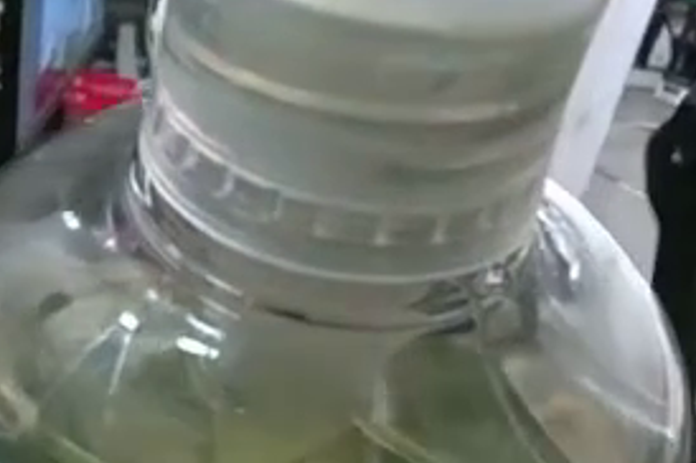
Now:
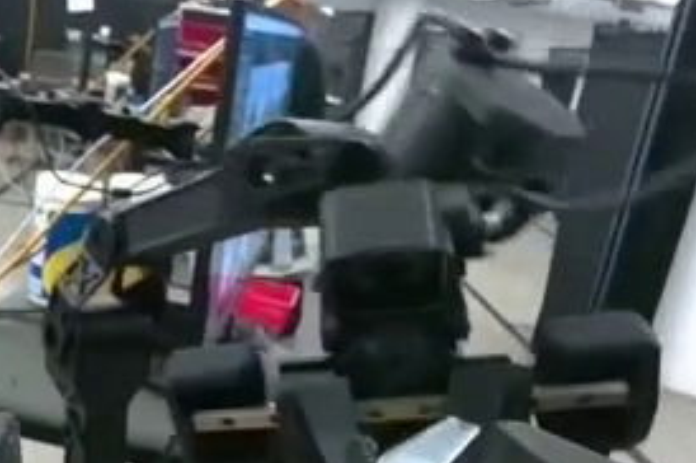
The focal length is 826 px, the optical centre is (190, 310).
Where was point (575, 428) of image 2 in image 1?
moved
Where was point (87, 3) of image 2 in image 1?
out of view
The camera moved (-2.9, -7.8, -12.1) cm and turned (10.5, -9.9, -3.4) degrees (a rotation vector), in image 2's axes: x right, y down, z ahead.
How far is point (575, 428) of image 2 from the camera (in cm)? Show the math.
Same point in image 1: it moved, so can't triangulate
Depth by eye ≈ 32.6 cm
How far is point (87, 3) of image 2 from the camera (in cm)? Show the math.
Same point in image 1: out of view, so can't triangulate
Depth by eye ≈ 492.0 cm
